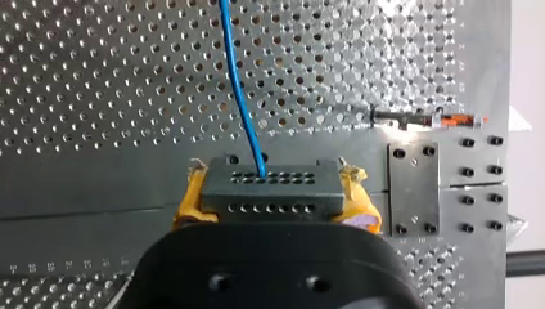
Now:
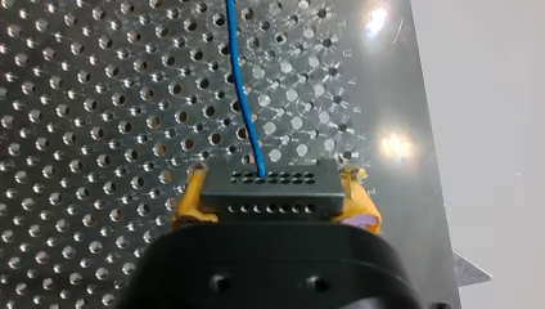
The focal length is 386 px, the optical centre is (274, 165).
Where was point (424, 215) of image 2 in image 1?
[490, 77]
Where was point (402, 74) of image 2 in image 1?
out of view
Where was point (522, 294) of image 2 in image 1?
out of view
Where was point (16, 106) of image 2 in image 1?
out of view
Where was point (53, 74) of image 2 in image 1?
out of view
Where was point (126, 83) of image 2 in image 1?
out of view
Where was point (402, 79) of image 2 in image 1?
out of view
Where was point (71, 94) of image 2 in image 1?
out of view
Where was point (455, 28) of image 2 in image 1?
out of view
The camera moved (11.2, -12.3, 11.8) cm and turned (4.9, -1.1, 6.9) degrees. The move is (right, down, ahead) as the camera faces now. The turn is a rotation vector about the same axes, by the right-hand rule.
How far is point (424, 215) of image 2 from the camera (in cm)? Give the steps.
Match in image 1: (490, 77)
Lens distortion: small
With the camera's turn undone = (490, 77) rotated by (-4.9, 1.1, -6.9) degrees = (486, 85)
Shift in y = 85 − 215 = -130 px
Pixels from centre = 85 − 165 = -80 px
Depth = (focal length × move down − pixels from centre × move ahead) ÷ shift = (386 × (-12.3) − (-80) × 11.8) ÷ (-130) = (-4747.8 − (-944)) ÷ (-130) = -3803.8 ÷ (-130) = 29.3 cm
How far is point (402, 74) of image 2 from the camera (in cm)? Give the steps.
Match in image 1: out of view, so can't triangulate
Estimated depth ≈ 28.3 cm
